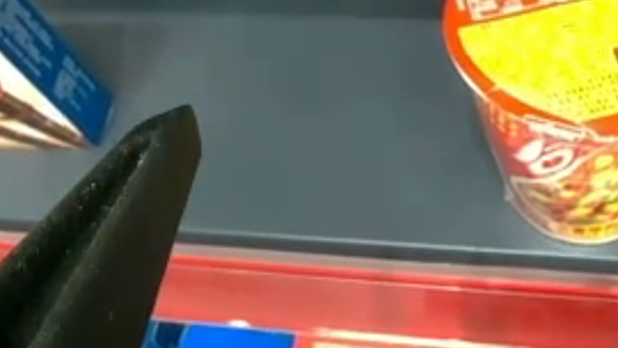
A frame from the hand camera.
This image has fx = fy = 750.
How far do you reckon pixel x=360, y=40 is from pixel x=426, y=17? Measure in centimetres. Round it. 4 centimetres
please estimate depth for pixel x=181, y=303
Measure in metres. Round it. 0.36 metres
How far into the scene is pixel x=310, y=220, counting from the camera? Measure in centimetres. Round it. 33 centimetres
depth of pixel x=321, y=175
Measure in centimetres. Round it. 34 centimetres
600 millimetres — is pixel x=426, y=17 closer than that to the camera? Yes
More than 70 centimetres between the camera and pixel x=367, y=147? No
